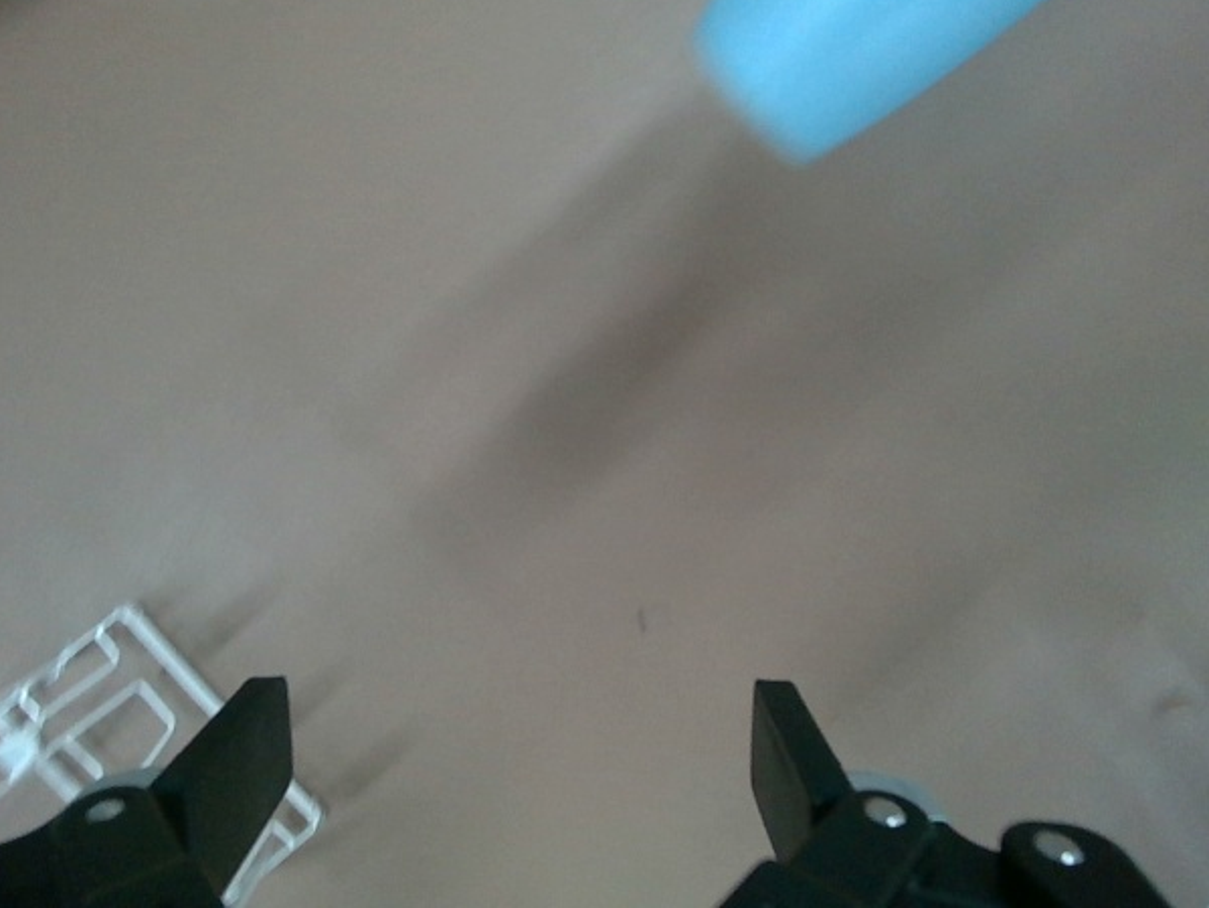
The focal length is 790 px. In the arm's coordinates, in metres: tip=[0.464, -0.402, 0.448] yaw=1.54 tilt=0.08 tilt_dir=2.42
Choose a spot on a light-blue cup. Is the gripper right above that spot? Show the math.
Light-blue cup: at (827, 33)
Spot straight below the gripper: (528, 498)
Offset right in the picture ≈ 0.118 m
Offset up in the picture ≈ 0.209 m
Picture right, in the arm's axes = (cos(yaw), sin(yaw)) = (cos(1.54), sin(1.54)) = (0.031, 1.000)
Picture up, in the arm's axes = (-sin(yaw), cos(yaw)) = (-1.000, 0.031)
Move = offset right × picture right + offset up × picture up = 0.118 × (0.031, 1.000) + 0.209 × (-1.000, 0.031) = (-0.205, 0.124) m
New position = tip + move = (0.464, -0.402) + (-0.205, 0.124) = (0.259, -0.278) m
Distance to move = √((-0.205)² + 0.124²) = 0.240 m
Lined up (within 0.02 m)? 0.240 ≥ 0.02, so no
